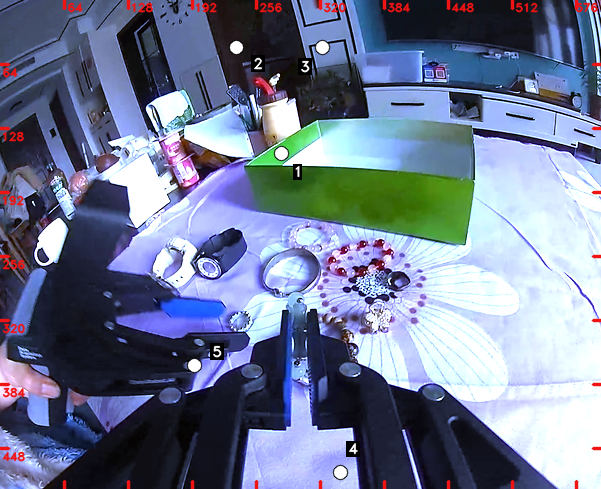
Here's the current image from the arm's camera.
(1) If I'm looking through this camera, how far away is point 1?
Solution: Somewhere near 15.6 inches.
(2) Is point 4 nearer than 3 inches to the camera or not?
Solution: No.
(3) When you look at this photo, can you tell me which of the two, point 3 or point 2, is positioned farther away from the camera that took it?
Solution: That would be point 2.
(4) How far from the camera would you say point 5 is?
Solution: Looks like 5.5 inches.
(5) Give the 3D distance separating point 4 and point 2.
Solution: 126.1 inches or so.
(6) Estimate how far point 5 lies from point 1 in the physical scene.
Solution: approx 13.1 inches
